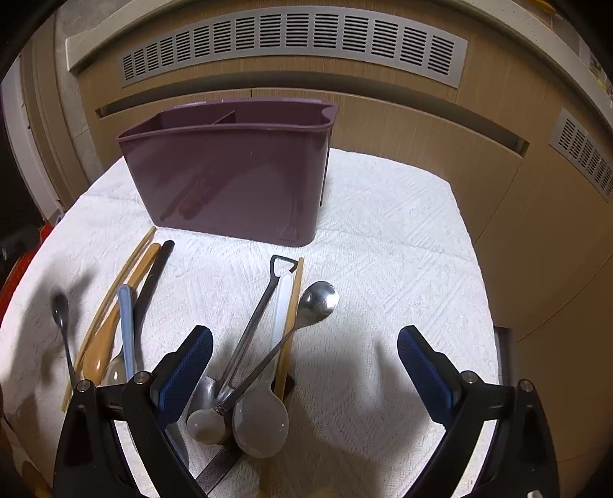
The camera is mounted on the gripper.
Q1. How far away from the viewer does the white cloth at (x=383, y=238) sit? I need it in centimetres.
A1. 21.7 cm

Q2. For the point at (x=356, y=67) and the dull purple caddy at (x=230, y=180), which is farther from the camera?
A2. the point at (x=356, y=67)

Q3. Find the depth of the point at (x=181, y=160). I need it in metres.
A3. 0.149 m

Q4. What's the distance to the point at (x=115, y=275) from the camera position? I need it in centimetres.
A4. 17.6 cm

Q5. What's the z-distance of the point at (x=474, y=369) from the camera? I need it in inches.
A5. 5.3 in

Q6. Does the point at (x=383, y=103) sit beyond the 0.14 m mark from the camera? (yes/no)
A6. yes

